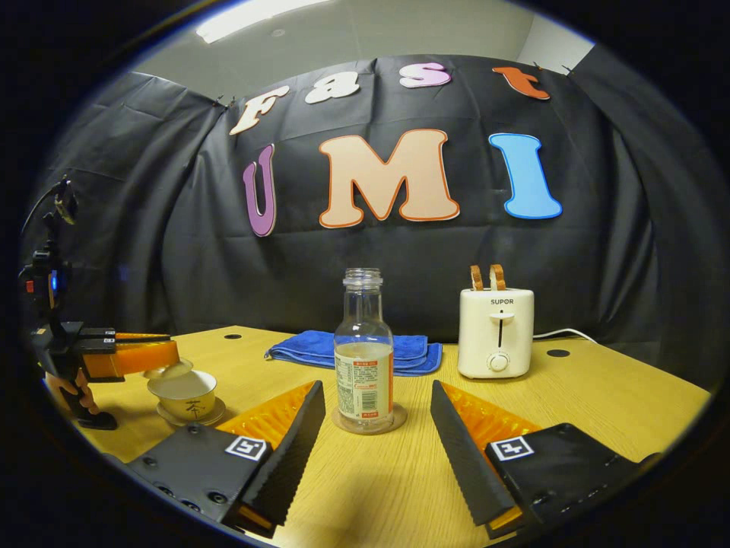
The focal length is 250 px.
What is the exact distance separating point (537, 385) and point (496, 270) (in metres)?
0.25

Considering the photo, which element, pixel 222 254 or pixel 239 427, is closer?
pixel 239 427

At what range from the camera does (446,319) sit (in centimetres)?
56.8

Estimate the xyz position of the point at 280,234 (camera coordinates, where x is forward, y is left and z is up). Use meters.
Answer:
(0.735, 0.270, 0.142)

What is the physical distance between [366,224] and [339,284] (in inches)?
7.81

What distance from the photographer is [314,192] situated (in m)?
0.69

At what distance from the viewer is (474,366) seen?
33.0 cm

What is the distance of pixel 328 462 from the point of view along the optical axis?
0.16 metres

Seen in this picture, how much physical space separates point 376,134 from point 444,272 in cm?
51.0

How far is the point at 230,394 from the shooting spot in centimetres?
28.6

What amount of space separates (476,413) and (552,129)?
32.87 inches

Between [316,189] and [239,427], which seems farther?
[316,189]

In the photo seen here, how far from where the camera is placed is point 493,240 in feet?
1.70

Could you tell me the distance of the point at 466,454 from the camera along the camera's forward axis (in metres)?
0.07

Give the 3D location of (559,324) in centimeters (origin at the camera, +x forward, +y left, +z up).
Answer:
(45.8, -49.2, -14.3)

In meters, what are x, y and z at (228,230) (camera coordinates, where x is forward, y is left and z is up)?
(0.822, 0.532, 0.191)

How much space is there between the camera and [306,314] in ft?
2.34

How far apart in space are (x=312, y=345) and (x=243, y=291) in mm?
415

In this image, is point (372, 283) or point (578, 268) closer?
point (372, 283)

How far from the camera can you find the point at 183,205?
0.85 meters

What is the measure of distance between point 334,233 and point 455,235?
0.33 meters

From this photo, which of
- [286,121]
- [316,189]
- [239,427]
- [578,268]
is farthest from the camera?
[286,121]

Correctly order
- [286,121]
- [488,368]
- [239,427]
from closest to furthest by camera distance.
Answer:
[239,427], [488,368], [286,121]
